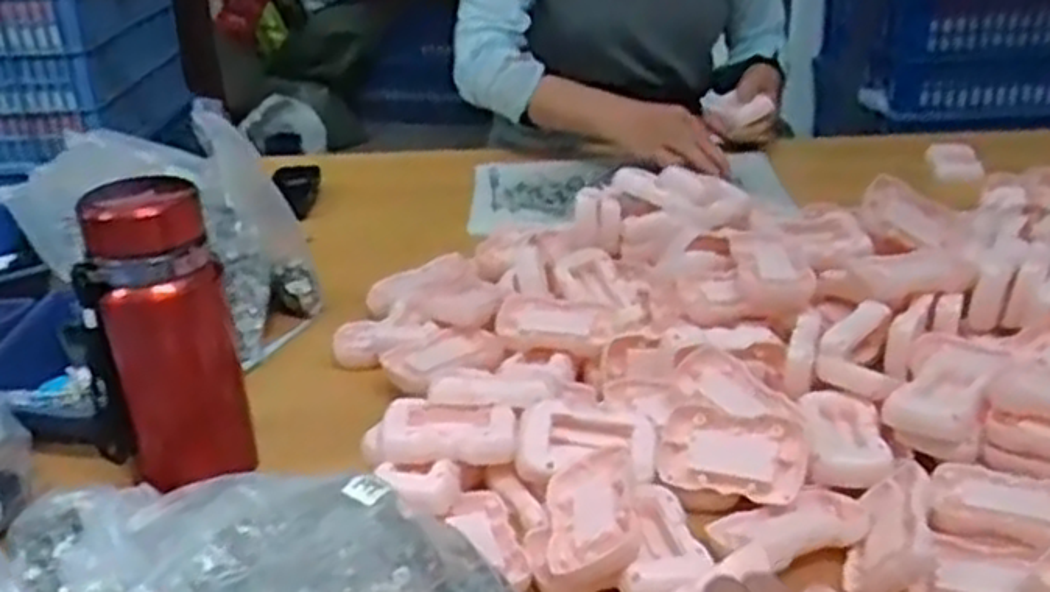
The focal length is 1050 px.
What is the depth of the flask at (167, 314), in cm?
68.9
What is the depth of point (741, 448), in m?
0.65
